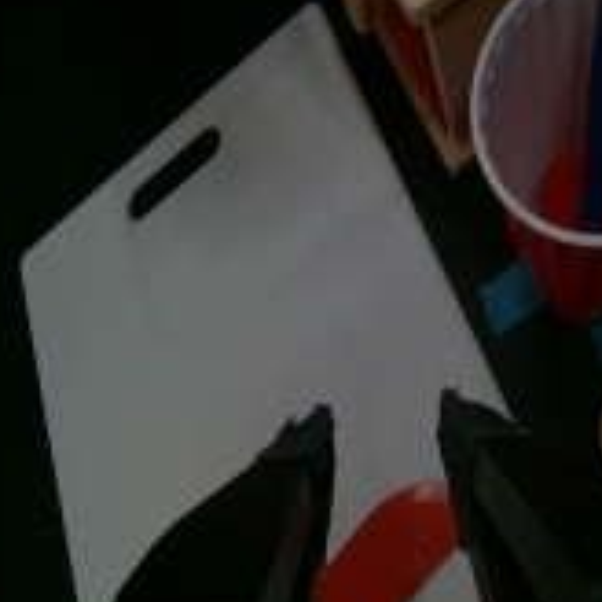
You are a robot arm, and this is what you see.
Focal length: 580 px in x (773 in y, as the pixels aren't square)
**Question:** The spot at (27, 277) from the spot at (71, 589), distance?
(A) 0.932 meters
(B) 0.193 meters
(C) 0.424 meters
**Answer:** (B)

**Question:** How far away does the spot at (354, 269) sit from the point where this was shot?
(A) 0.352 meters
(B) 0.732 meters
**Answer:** (A)

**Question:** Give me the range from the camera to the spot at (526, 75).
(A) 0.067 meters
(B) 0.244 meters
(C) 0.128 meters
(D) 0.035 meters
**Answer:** (B)

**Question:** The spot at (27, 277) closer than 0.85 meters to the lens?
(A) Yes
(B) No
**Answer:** (A)

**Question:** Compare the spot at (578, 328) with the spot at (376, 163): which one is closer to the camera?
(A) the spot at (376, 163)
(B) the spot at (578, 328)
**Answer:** (B)

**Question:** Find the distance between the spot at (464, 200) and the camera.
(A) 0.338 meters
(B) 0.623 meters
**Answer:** (A)

